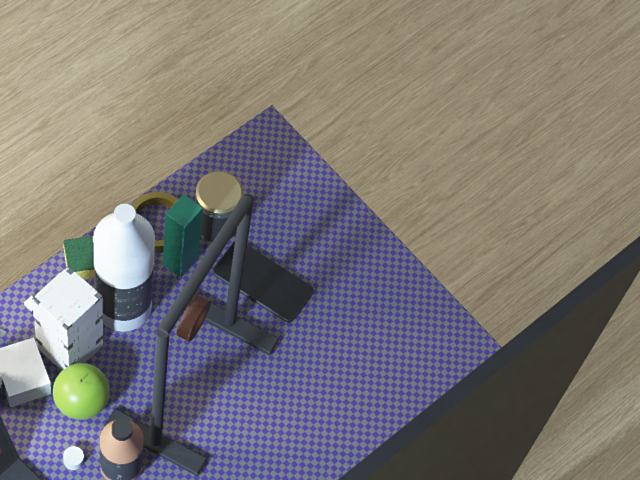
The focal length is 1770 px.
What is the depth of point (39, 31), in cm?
387.4
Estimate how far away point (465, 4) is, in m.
4.024
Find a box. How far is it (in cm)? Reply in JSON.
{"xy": [68, 319], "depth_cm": 254.1}
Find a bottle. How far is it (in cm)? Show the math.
Position in the image: (124, 268)
Edges: (94, 267), (153, 267)
Apparent size = 153 - 94 = 59 px
Real size ≈ 8.5 cm
Distance = focal length * real size / apparent size = 1770 * 8.5 / 59 = 255.0 cm
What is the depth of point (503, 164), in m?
3.846
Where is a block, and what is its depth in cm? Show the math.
Position in the image: (23, 373)
Edges: (13, 344), (31, 400)
Apparent size = sqrt((31 - 13)^2 + (400 - 344)^2) = 59 px
Real size ≈ 8.8 cm
Distance = focal length * real size / apparent size = 1770 * 8.8 / 59 = 264.0 cm
